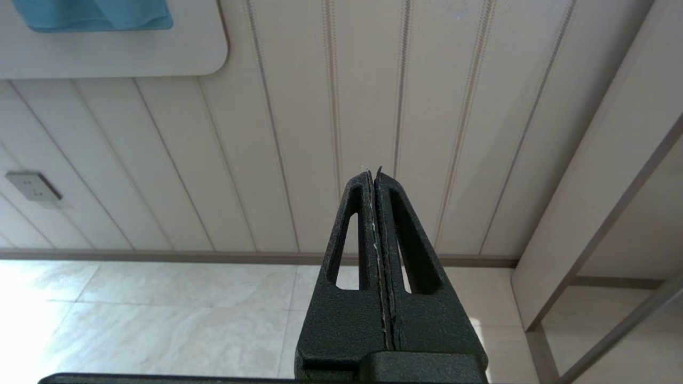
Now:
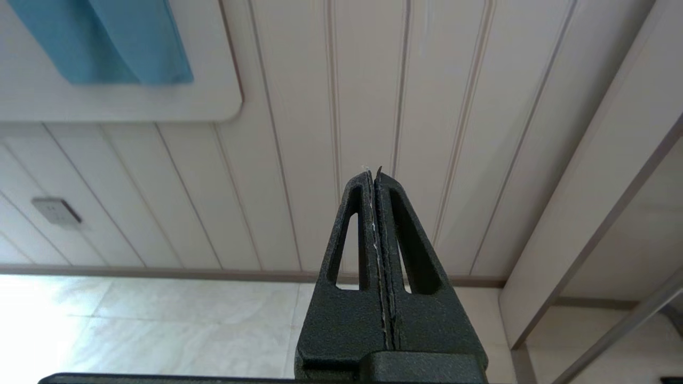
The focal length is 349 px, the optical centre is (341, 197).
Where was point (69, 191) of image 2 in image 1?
[46, 163]
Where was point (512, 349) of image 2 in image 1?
[527, 331]
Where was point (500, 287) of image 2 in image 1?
[512, 267]
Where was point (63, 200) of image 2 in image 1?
[40, 174]
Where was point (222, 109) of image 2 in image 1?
[206, 59]
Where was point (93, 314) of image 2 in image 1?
[76, 299]
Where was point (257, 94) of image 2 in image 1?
[245, 42]
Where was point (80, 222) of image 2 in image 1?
[60, 198]
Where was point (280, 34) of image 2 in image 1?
out of view
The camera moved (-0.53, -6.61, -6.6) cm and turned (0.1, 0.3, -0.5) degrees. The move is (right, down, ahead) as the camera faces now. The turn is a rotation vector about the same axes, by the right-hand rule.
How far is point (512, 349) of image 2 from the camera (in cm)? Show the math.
In image 1: (527, 331)
Lens distortion: small
With the camera's turn undone = (527, 331) rotated by (-0.1, -0.3, 0.5) degrees = (524, 333)
Shift in y = 333 - 349 = -16 px
Pixels from centre = 333 - 197 = 136 px
Depth = (focal length · move down - pixels from centre · move ahead) / shift = (349 · (-6.61) - 136 · (-6.6)) / (-16) = (-2306.89 - (-897.6)) / (-16) = -1409.29 / (-16) = 88.1 cm
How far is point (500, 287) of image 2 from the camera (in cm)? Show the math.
In image 1: (512, 267)
Lens distortion: small
With the camera's turn undone = (512, 267) rotated by (-0.1, -0.3, 0.5) degrees = (509, 269)
Shift in y = 269 - 287 = -18 px
Pixels from centre = 269 - 197 = 72 px
Depth = (focal length · move down - pixels from centre · move ahead) / shift = (349 · (-6.61) - 72 · (-6.6)) / (-18) = (-2306.89 - (-475.2)) / (-18) = -1831.69 / (-18) = 101.8 cm
